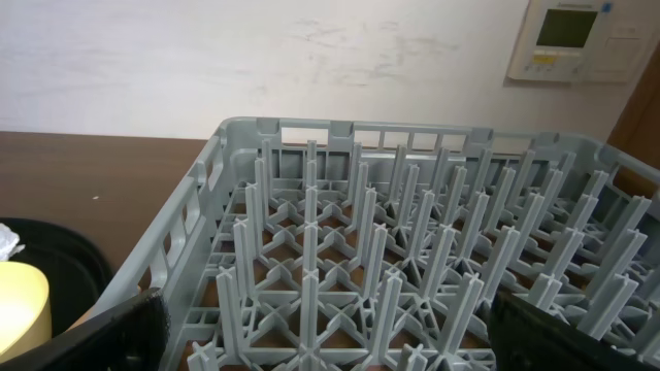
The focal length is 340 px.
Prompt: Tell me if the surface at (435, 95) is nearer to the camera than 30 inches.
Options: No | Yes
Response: Yes

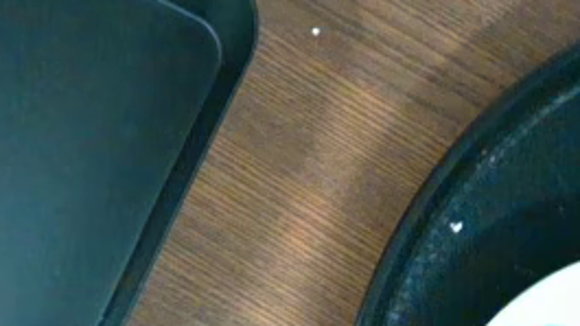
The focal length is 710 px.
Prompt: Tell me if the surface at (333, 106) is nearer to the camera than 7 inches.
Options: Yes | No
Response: No

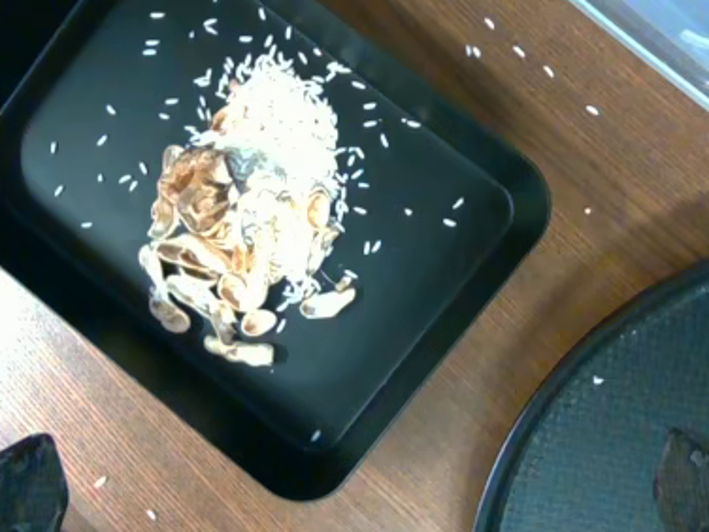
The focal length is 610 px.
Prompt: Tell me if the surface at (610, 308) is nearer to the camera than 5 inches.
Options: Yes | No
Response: No

